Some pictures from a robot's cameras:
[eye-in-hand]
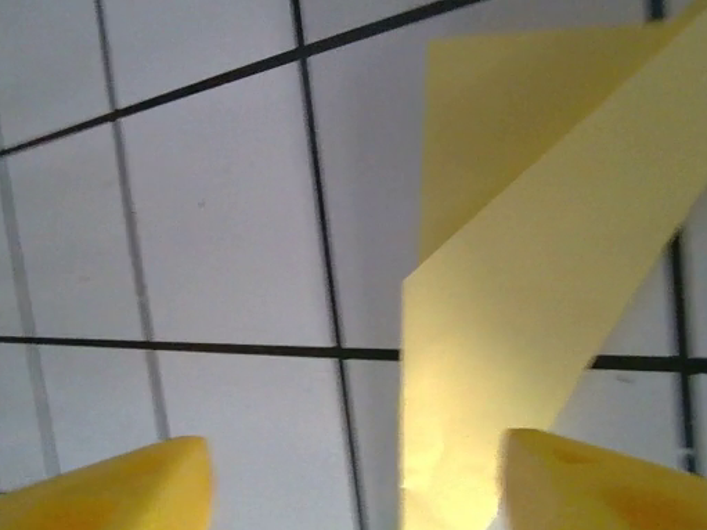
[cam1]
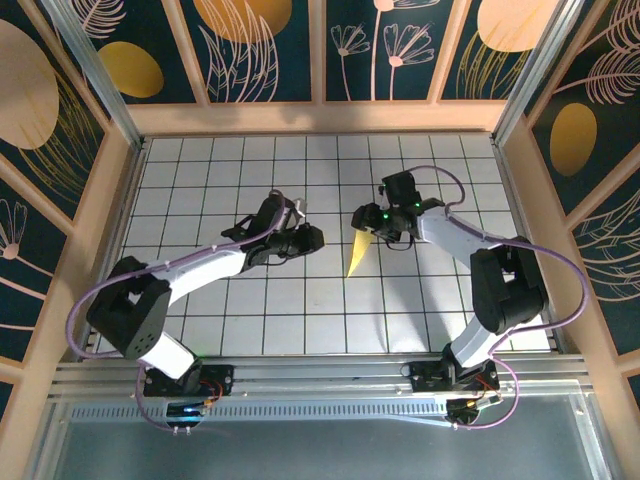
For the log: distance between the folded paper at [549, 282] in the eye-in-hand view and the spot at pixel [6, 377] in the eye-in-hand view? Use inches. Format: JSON {"value_in": 12.1}
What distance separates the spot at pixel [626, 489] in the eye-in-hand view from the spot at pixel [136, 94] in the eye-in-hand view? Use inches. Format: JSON {"value_in": 8.6}
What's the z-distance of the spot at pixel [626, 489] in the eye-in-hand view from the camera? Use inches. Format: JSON {"value_in": 2.8}
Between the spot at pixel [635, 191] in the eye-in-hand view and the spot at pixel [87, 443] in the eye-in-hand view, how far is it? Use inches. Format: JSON {"value_in": 10.7}
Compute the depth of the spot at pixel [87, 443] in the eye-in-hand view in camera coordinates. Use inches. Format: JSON {"value_in": 10.8}
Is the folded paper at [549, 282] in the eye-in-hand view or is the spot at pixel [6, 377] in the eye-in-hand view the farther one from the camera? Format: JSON {"value": "spot at pixel [6, 377] in the eye-in-hand view"}
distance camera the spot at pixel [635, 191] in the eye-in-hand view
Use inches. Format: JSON {"value_in": 5.3}
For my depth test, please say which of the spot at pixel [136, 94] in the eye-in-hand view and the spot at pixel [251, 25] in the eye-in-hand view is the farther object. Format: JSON {"value": "spot at pixel [136, 94] in the eye-in-hand view"}
